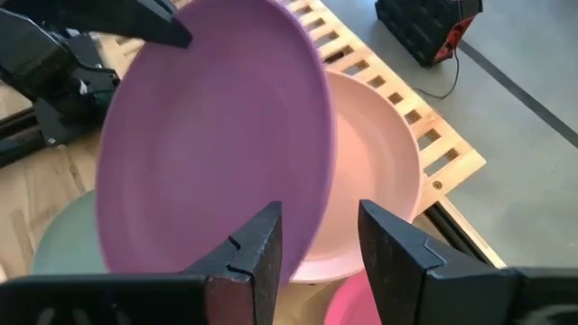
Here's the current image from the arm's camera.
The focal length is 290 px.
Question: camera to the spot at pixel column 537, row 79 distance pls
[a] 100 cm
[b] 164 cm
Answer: b

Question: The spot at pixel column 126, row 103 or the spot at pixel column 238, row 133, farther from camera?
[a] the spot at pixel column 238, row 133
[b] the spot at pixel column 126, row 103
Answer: b

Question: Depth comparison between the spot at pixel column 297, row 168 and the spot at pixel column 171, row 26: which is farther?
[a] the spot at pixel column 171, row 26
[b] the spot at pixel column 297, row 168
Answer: a

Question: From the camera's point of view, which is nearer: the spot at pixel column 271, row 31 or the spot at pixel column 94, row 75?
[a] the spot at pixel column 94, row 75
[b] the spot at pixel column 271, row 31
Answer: b

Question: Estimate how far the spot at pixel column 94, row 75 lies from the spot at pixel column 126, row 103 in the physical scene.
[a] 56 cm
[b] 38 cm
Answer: b

